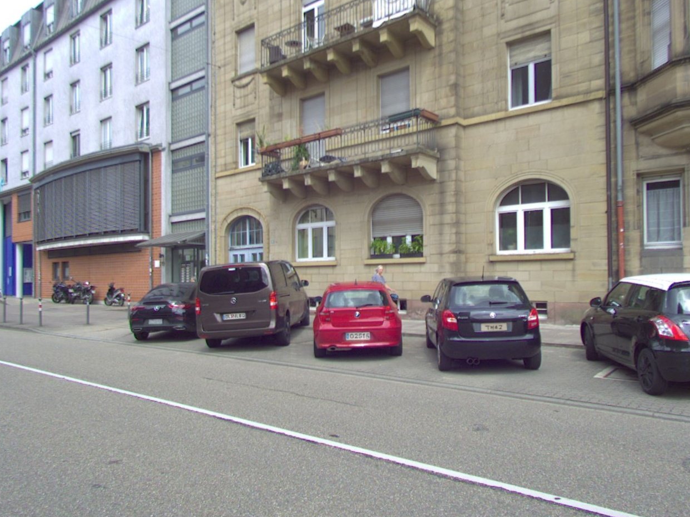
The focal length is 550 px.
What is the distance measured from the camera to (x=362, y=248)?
56.3ft

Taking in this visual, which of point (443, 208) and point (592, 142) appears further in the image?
point (443, 208)

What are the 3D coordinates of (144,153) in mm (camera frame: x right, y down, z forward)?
(-9361, -4730, 25577)

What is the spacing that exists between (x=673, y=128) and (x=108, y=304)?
24.1m

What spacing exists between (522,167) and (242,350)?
8370 millimetres

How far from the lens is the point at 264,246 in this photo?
20.7 meters

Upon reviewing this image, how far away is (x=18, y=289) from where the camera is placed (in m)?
36.6

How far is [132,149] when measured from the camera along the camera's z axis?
83.4ft

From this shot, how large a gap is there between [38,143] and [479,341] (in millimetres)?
34500

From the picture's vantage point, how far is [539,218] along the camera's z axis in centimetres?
1493

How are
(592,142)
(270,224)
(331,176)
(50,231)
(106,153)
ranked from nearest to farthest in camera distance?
(592,142), (331,176), (270,224), (106,153), (50,231)

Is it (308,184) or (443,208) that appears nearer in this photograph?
(443,208)

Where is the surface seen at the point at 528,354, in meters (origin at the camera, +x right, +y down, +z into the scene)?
(2.78, 1.41, 8.48)

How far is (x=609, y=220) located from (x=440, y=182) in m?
4.41

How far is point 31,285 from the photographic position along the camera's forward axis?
38444 mm

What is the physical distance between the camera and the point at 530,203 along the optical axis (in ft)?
47.9

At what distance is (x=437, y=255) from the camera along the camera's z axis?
15.5m

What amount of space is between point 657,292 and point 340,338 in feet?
16.6

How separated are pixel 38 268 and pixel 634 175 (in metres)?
33.1

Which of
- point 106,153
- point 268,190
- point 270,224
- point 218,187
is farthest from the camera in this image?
point 106,153

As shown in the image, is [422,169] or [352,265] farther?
[352,265]

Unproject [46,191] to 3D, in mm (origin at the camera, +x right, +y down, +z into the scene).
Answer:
(-17137, -3752, 31351)

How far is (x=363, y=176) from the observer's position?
16.3 meters
